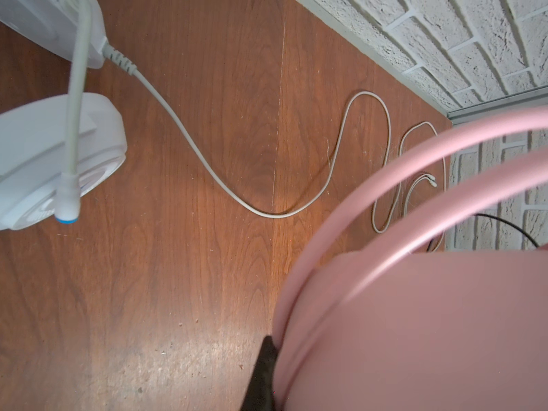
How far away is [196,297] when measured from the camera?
249 mm

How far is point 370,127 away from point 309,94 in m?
0.154

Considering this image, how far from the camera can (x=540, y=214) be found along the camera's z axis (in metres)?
0.522

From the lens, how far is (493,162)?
1.967ft

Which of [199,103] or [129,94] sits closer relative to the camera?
[129,94]

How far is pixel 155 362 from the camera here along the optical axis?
0.747 ft

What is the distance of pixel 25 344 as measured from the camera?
178 millimetres

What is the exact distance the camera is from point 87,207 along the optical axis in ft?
0.651

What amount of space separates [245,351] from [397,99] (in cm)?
50.5

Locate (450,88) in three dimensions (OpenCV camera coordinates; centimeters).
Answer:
(43.3, -26.7, 55.7)

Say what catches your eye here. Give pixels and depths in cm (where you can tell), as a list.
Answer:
- white cable (272, 216)
- white headset (29, 163): 11.0 cm

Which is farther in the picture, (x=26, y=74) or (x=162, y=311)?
(x=162, y=311)

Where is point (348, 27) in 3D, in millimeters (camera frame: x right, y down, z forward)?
(130, -288, 405)

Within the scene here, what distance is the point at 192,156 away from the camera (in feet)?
0.804

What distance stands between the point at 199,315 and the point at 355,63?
426mm

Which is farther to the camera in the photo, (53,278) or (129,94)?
(129,94)

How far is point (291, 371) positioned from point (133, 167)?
0.217 metres

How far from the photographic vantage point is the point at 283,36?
0.307 metres
